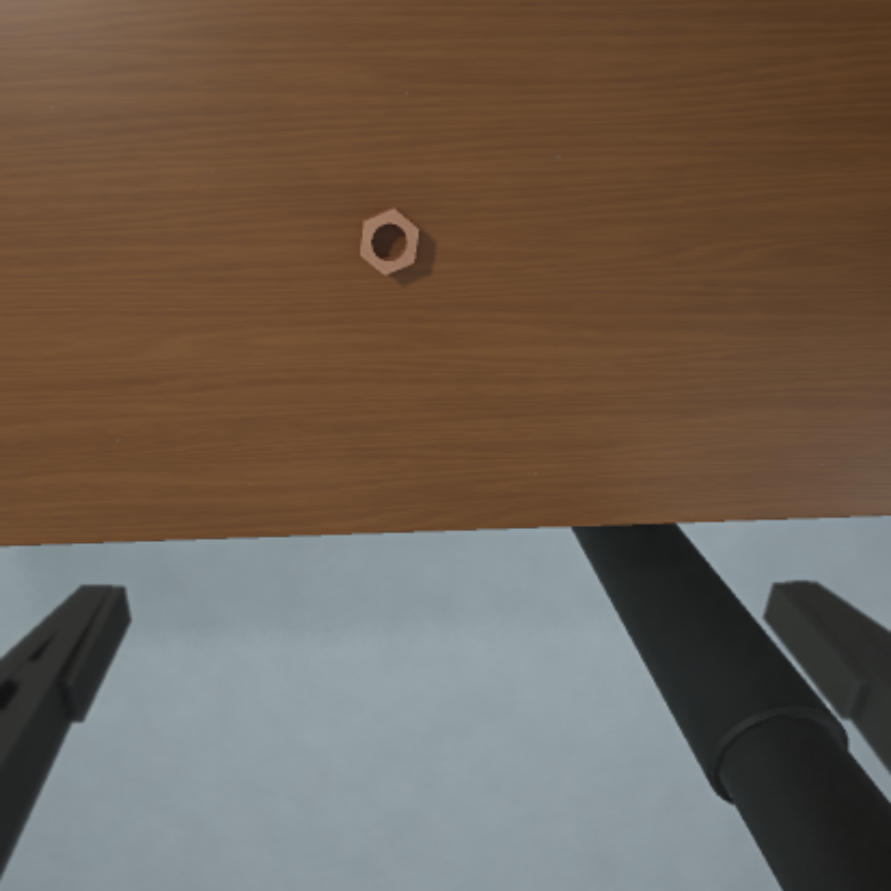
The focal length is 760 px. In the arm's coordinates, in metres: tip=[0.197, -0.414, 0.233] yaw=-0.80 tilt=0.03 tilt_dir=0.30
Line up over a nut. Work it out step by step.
Nut: pixel (402, 255)
Where the gripper would land: (385, 271)
Offset right in the picture ~ 0.007 m
Offset up in the picture ~ 0.009 m
Picture right, in the arm's axes = (cos(yaw), sin(yaw)) = (cos(-0.80), sin(-0.80)) = (0.697, -0.717)
Picture up, in the arm's axes = (-sin(yaw), cos(yaw)) = (0.717, 0.697)
Move = offset right * picture right + offset up * picture up = 0.007 * (0.697, -0.717) + 0.009 * (0.717, 0.697) = (0.011, 0.001) m
Target = tip + move = (0.197, -0.414) + (0.011, 0.001) = (0.208, -0.413) m
Distance to move = sqrt(0.011**2 + 0.001**2) = 0.011 m
Lined up before the move (within 0.02 m)? 0.011 < 0.02, so yes
